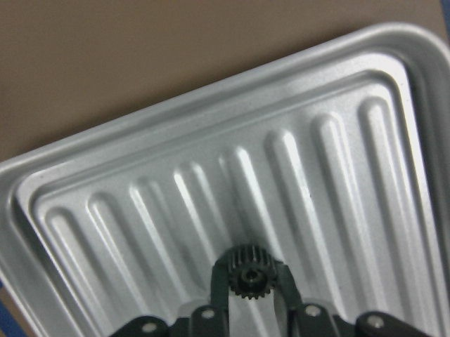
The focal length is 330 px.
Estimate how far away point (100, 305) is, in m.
0.162
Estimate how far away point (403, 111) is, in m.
0.141
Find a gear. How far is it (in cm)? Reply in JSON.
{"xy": [252, 270], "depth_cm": 14.6}
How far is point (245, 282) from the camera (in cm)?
14.5
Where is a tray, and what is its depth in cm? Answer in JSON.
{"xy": [311, 156], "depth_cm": 14.5}
